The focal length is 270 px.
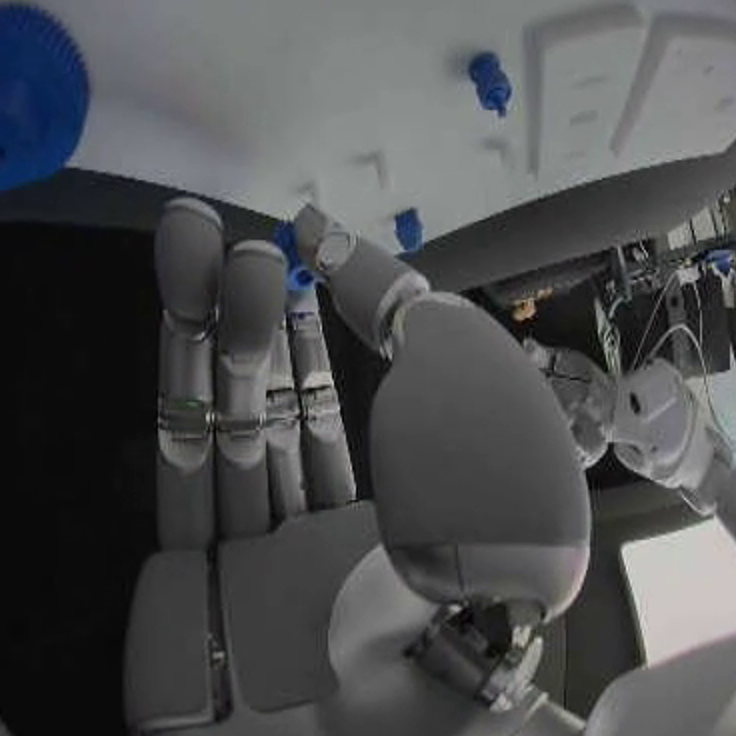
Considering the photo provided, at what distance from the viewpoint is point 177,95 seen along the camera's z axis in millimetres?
60

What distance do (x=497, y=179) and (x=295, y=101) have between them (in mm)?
151

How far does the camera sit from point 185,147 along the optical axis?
0.272 feet

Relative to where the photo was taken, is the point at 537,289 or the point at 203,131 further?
the point at 537,289

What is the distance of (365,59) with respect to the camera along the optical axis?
7.1cm

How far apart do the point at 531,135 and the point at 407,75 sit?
0.090 meters

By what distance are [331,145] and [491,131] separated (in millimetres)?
87

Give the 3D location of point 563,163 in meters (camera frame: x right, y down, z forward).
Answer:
(0.141, -0.114, 0.142)

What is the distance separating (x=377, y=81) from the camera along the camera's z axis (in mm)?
82

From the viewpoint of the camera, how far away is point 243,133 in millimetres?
89

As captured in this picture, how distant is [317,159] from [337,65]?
0.050 meters

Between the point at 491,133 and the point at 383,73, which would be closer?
the point at 383,73

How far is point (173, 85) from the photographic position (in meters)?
0.055

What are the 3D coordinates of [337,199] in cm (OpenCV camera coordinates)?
(-1.9, -8.7, 16.0)

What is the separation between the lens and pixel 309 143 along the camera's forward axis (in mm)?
107

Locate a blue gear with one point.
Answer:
(13,97)

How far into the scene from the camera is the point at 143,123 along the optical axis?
0.062 m

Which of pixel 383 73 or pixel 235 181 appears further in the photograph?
pixel 235 181
